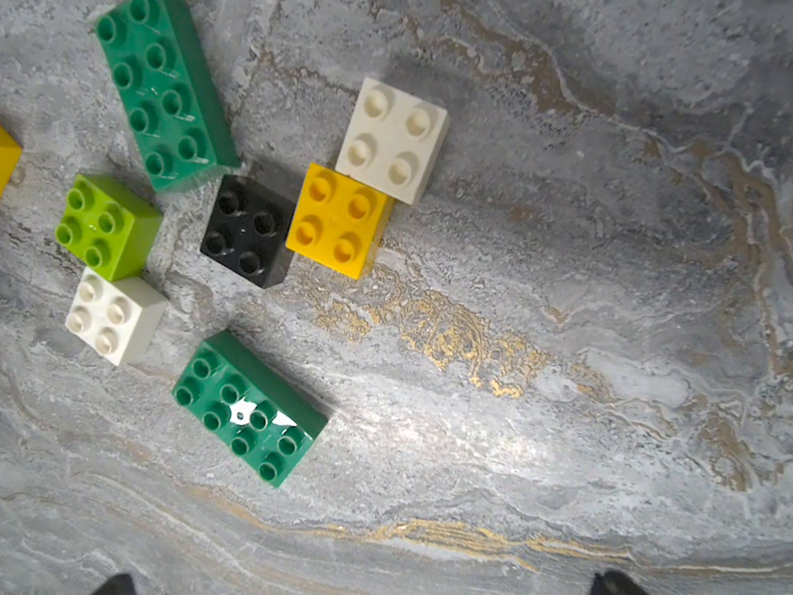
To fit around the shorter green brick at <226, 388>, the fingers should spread 3.6 centimeters.
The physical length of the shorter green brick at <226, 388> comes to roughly 6.2 centimeters.
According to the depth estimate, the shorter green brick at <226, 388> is 20.4 centimeters from the camera.
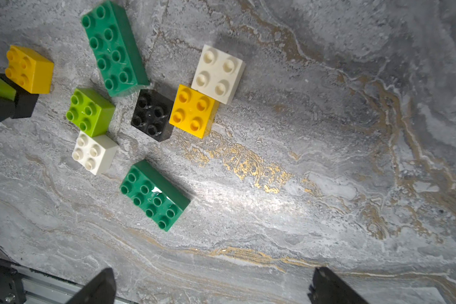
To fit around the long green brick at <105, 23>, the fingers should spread 3.6 centimeters.
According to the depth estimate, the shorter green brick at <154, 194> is 20.3 centimeters from the camera.
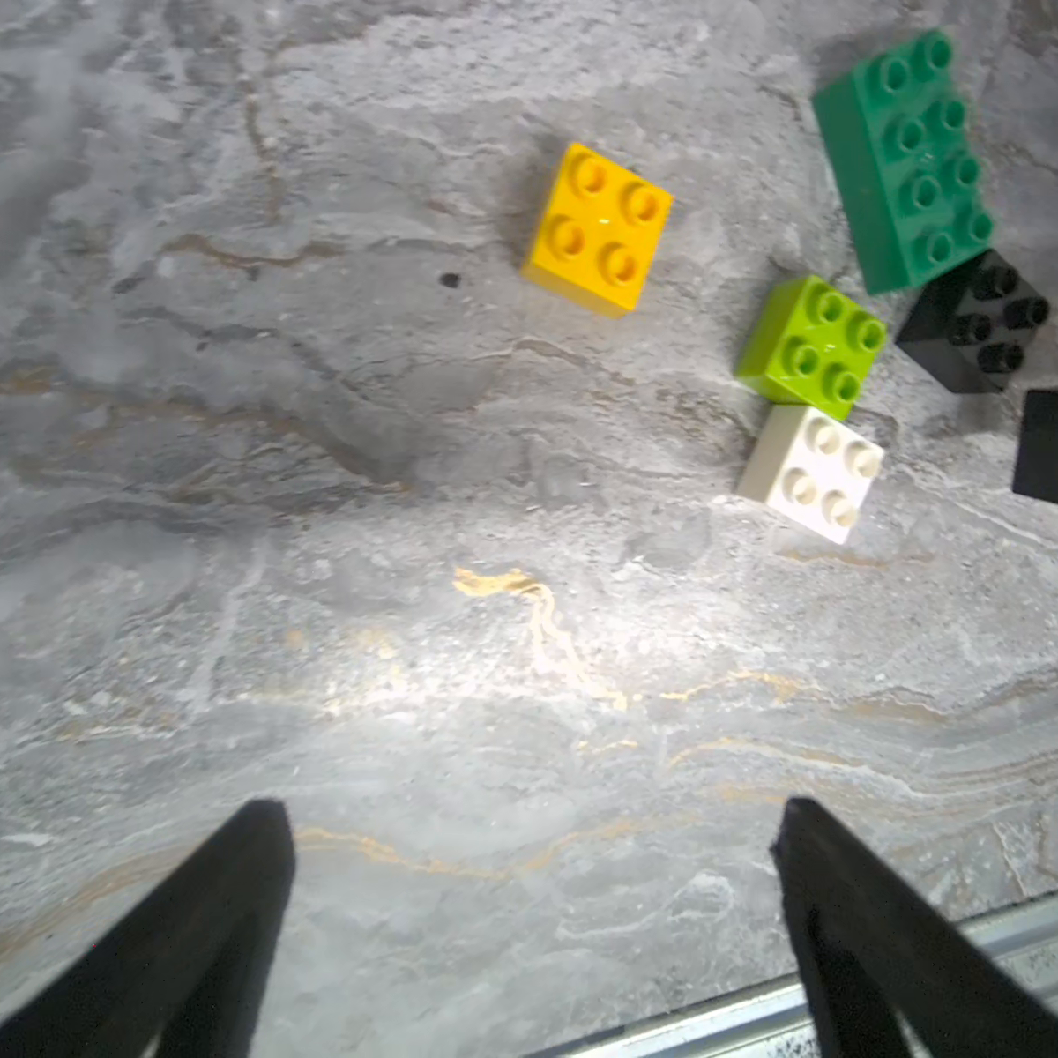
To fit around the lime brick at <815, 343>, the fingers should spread 3.6 centimeters.
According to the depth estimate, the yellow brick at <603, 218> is 16.0 centimeters from the camera.
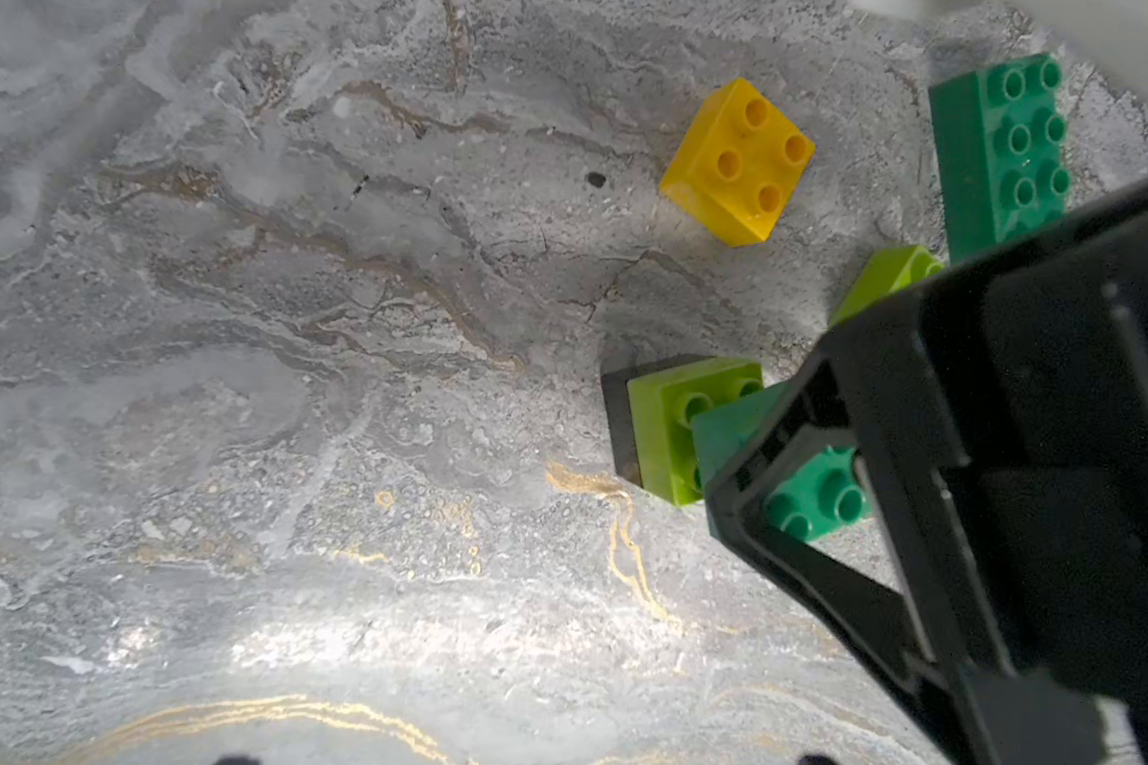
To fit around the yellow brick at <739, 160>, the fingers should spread 3.5 centimeters.
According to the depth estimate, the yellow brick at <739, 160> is 19.1 centimeters from the camera.
